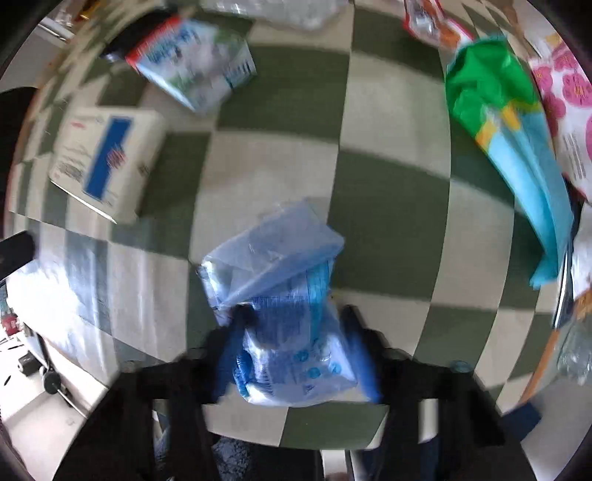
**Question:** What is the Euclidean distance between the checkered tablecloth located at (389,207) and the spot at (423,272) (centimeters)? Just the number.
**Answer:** 4.8

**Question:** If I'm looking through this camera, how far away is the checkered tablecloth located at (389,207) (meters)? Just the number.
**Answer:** 0.127

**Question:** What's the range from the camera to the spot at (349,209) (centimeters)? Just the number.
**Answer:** 12.9

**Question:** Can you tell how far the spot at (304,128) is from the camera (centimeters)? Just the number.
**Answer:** 12.6

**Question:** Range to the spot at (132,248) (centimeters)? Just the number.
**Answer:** 13.3

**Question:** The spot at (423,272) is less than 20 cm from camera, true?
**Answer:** Yes.

